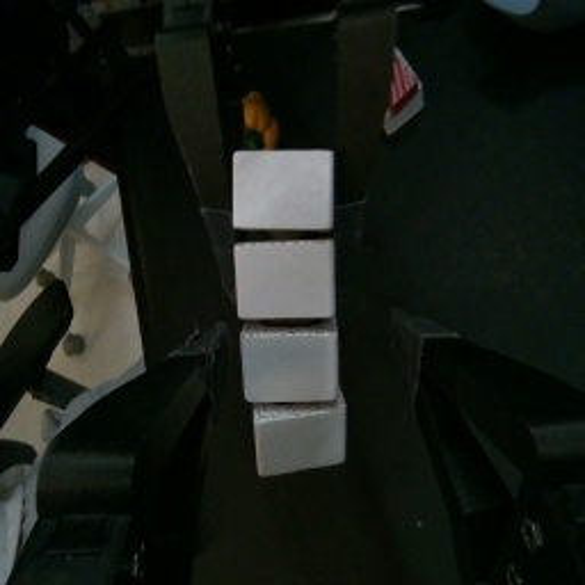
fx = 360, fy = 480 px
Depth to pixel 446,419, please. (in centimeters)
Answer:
11.7 cm
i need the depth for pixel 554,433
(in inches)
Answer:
2.8 in
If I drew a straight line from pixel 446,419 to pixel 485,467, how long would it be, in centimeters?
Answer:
1.5 cm
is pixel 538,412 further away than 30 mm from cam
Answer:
yes
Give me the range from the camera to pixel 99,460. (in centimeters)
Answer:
7.1 cm
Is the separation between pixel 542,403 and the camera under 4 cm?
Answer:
no
